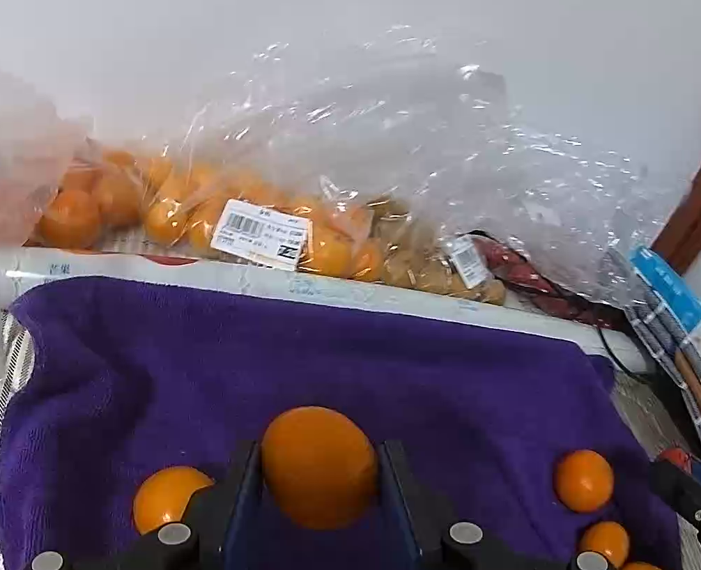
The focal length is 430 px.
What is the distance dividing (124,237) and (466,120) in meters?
0.284

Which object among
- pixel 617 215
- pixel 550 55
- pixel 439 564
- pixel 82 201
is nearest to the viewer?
pixel 439 564

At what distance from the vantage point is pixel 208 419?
17.9 centimetres

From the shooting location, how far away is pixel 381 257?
299 millimetres

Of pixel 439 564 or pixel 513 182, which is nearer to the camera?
pixel 439 564

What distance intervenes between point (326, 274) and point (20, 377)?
189 millimetres

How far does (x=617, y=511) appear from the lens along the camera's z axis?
0.688 feet

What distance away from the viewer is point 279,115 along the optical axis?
295mm

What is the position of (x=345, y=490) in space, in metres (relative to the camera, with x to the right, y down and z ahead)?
(-0.001, 0.052, 0.101)

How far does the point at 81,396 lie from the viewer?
134mm

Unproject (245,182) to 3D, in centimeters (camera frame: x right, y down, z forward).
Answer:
(-7.0, -7.1, 28.0)

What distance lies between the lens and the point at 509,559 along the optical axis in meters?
0.063

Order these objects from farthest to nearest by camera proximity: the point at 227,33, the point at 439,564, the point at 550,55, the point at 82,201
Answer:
the point at 550,55 → the point at 227,33 → the point at 82,201 → the point at 439,564

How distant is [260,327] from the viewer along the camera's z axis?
20.6 centimetres

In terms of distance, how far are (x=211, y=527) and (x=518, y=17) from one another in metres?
0.413

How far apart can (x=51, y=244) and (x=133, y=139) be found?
4.18 inches

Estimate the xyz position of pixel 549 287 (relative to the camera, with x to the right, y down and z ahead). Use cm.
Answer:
(18.7, -0.2, 37.2)

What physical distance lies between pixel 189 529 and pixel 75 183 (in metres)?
0.248

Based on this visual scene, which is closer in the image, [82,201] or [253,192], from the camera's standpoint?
[82,201]

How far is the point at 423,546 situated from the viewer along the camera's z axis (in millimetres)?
70

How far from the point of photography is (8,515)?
0.308 ft

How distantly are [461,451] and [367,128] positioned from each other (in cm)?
24.0

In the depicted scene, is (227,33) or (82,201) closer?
(82,201)
